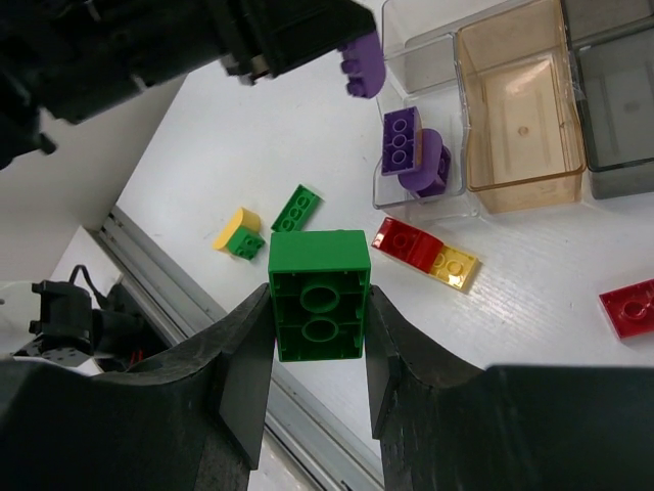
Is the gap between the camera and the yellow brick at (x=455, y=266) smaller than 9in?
No.
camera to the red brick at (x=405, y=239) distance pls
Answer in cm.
36.6cm.
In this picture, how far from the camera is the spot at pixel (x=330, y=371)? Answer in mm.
398mm.
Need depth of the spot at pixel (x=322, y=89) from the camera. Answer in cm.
51.4cm.
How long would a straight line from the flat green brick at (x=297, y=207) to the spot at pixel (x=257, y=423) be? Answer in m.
0.374m.
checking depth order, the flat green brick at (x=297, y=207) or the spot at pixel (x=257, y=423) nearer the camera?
The spot at pixel (x=257, y=423).
